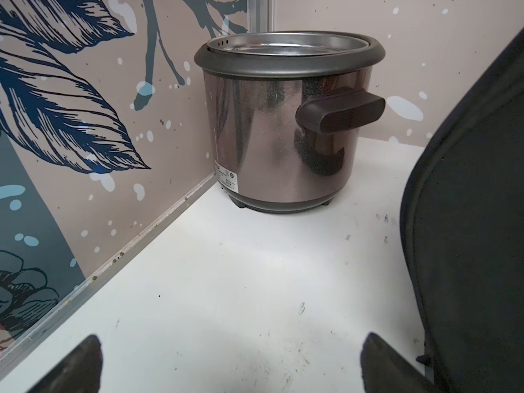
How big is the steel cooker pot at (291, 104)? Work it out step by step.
True size ~ 23.5 cm
Edges: (289, 32), (289, 211)
Size in pixels = 211 - 32 = 179 px
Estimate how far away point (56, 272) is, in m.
0.315
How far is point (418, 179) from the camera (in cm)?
14.5
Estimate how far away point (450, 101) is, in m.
0.448
